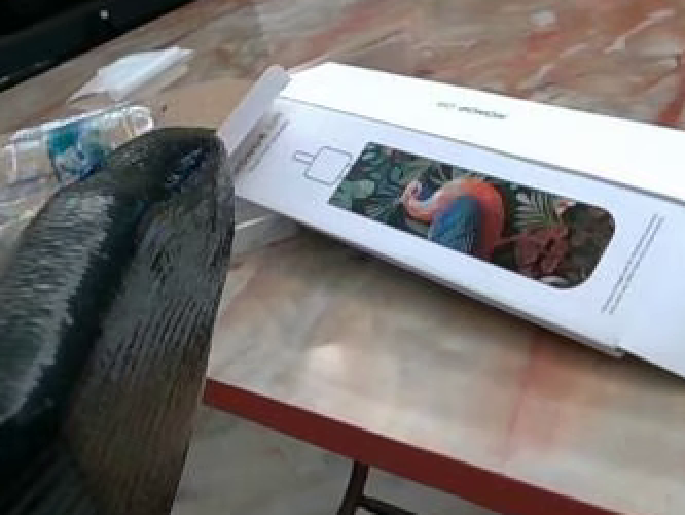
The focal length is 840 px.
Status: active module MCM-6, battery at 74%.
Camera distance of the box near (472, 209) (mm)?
324

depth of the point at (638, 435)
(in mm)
241

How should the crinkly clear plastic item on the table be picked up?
Gently, with a light grip

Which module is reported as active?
MCM-6

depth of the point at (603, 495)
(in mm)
228

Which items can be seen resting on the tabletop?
A white box and clear plastic packaging

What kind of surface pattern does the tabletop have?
It has a marbled pattern with reddish-brown streaks.

